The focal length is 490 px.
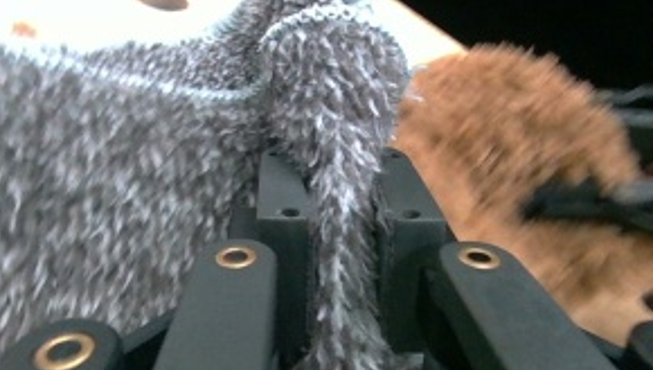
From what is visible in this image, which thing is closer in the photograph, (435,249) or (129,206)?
(435,249)

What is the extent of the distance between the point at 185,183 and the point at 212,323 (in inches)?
2.62

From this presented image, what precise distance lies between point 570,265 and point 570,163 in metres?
0.039

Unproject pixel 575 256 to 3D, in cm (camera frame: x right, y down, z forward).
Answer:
(9.5, 2.7, 19.1)

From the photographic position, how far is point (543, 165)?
0.614 feet

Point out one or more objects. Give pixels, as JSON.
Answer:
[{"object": "toy", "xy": [507, 136]}]

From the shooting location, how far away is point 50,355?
0.191 ft

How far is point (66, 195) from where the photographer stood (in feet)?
0.381

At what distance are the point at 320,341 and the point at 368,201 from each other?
0.026 meters

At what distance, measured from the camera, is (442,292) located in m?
0.073

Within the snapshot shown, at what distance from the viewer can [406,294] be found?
8.3 cm

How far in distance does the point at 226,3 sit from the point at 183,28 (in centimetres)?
6.5

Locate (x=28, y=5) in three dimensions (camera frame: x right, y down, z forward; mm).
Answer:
(-220, -132, 348)

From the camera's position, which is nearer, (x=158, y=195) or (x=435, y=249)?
(x=435, y=249)

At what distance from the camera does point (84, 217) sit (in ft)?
0.384

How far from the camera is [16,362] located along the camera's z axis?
5.6cm

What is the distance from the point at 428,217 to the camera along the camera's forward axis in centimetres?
8.3

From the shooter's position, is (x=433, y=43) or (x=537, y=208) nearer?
(x=537, y=208)
